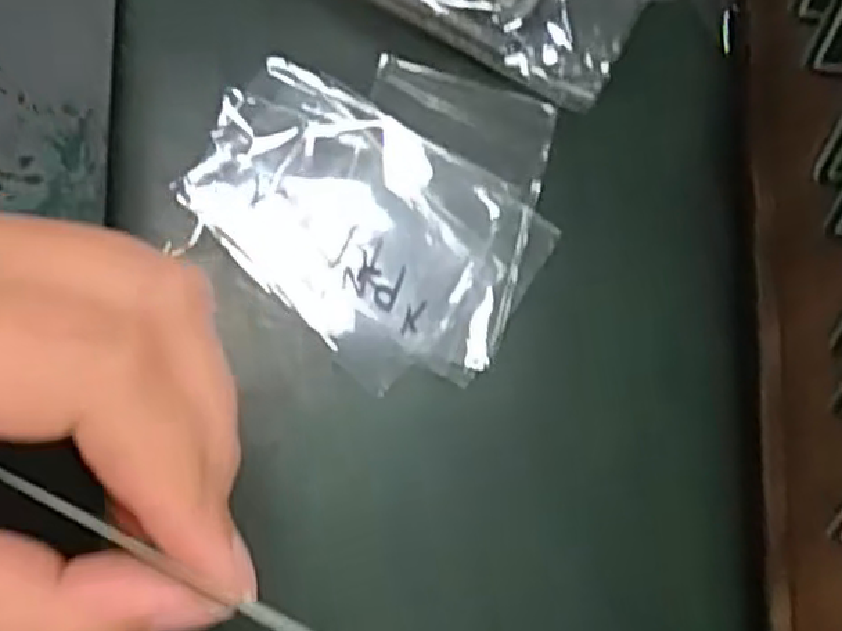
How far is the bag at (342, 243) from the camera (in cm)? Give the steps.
Edge pixels: (193, 227), (556, 230)
True size ≈ 10.8 cm
Size in the image = sqrt((556 - 193)^2 + (230 - 227)^2) = 363 px
Focal length ≈ 990 px
Distance = focal length * true size / size in the image = 990 * 10.8 / 363 = 29.5 cm
